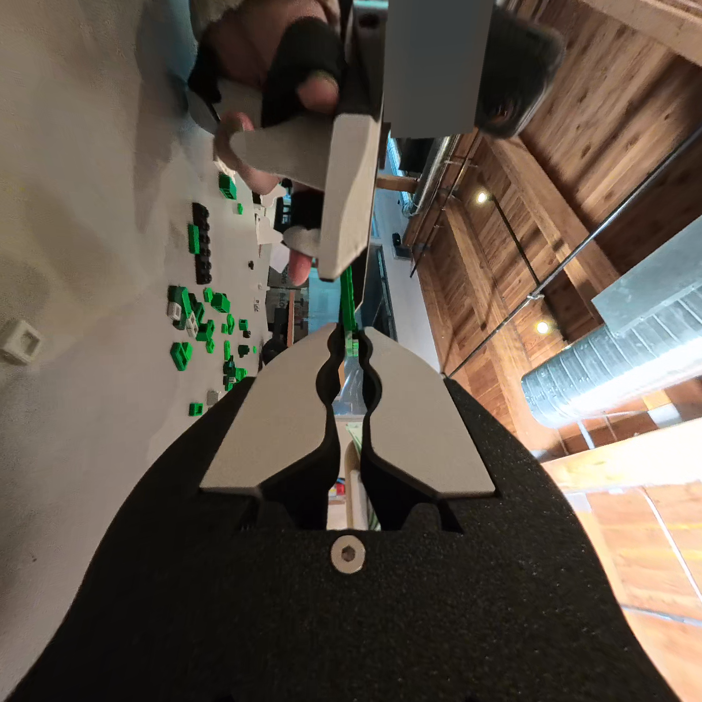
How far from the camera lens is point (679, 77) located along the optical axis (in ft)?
7.080

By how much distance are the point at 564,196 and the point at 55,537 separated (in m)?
4.149

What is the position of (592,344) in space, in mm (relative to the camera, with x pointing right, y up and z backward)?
(1508, 42, -1840)

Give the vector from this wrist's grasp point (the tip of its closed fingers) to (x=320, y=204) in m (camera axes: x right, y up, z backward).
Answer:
(-0.019, 0.082, -0.041)

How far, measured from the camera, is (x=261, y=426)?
0.254 ft

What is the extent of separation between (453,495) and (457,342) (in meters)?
5.222

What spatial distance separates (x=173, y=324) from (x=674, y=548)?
10.458 ft

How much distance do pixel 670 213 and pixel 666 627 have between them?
117.64 inches

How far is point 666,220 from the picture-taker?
2206 millimetres

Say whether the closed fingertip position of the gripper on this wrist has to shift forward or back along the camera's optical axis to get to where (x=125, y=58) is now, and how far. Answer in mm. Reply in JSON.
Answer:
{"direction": "back", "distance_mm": 37}

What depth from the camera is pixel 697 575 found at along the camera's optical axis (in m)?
1.938

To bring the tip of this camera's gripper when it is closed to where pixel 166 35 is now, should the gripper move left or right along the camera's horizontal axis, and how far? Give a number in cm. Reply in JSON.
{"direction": "left", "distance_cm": 8.6}

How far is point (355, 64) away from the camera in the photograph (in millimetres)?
108

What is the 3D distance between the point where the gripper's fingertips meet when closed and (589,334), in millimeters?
2334

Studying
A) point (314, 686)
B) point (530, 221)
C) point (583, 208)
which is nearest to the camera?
point (314, 686)

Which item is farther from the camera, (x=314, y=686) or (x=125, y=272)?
(x=125, y=272)

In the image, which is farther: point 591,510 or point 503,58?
point 591,510

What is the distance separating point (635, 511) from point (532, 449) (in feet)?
2.589

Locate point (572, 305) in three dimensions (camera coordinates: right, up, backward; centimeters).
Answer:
(220.5, 45.8, -293.8)

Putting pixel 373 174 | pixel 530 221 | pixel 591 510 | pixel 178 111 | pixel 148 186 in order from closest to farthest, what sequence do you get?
pixel 373 174, pixel 148 186, pixel 178 111, pixel 591 510, pixel 530 221

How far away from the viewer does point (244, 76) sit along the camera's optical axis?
0.466 feet

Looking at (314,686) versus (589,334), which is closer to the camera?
(314,686)

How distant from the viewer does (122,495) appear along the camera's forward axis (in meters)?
0.116

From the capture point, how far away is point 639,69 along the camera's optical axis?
2.419 meters

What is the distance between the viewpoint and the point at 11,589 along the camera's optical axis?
0.071m

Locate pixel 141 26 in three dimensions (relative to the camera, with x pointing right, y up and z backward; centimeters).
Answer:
(-8.3, 12.9, -11.7)
